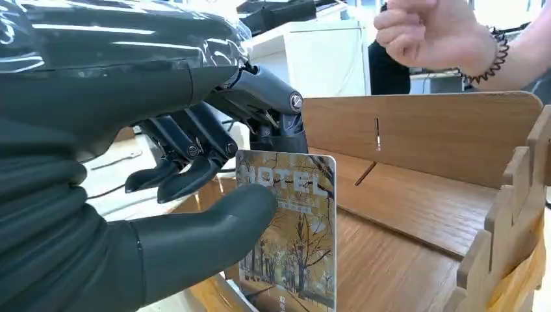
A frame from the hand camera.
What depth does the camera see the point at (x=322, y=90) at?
It's roughly 56.6 cm from the lens.
